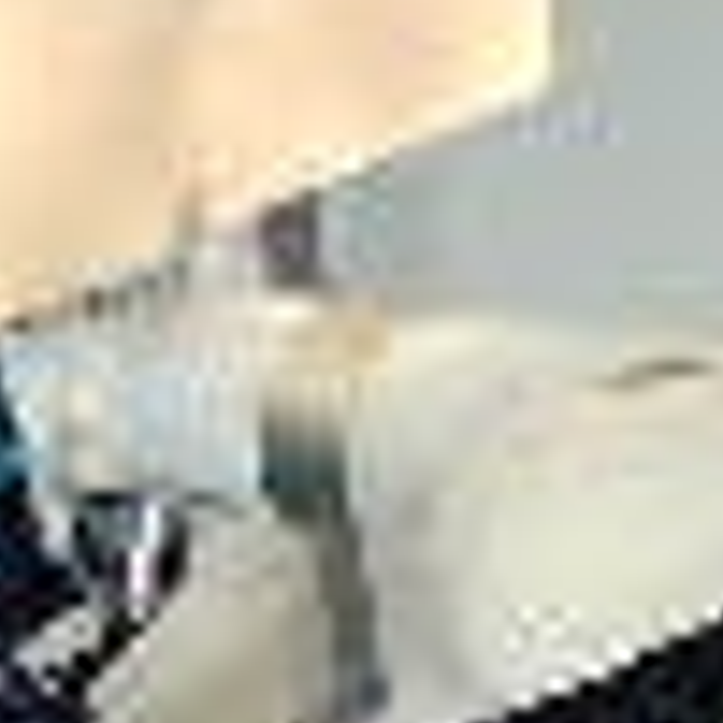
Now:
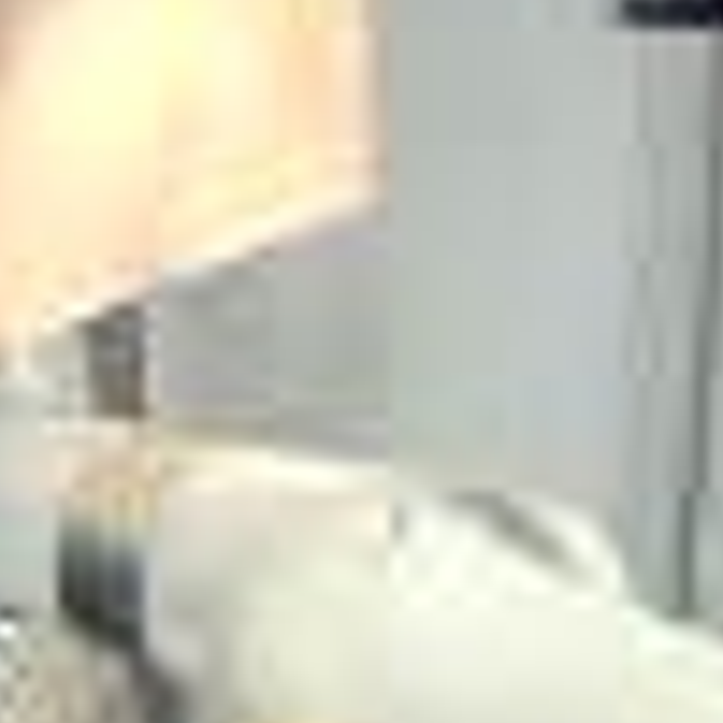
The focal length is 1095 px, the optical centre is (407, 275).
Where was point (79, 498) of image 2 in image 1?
[280, 380]
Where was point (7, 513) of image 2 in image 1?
[208, 398]
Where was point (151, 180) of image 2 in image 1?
[332, 59]
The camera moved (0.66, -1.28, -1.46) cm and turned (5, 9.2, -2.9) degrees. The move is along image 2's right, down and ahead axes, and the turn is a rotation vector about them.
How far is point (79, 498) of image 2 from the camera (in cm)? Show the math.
Same point in image 1: (280, 380)
Lens distortion: too large to triangulate
Depth ≈ 39.5 cm
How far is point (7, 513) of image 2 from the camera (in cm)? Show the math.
Same point in image 1: (208, 398)
Lens distortion: too large to triangulate
Depth ≈ 40.3 cm
